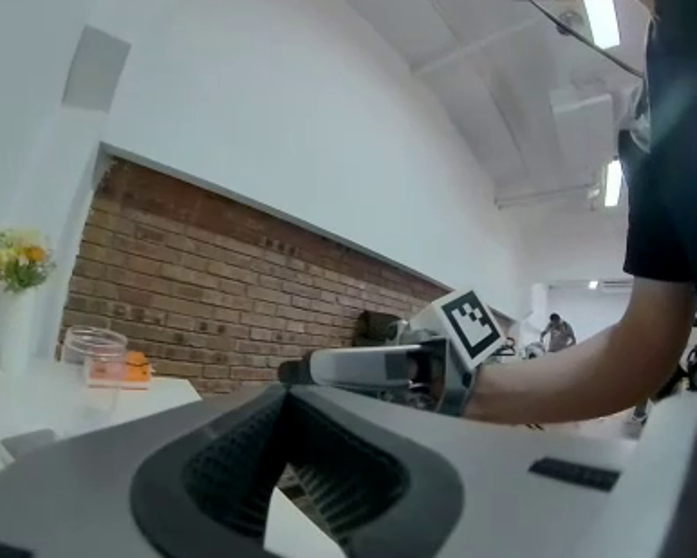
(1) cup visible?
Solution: yep
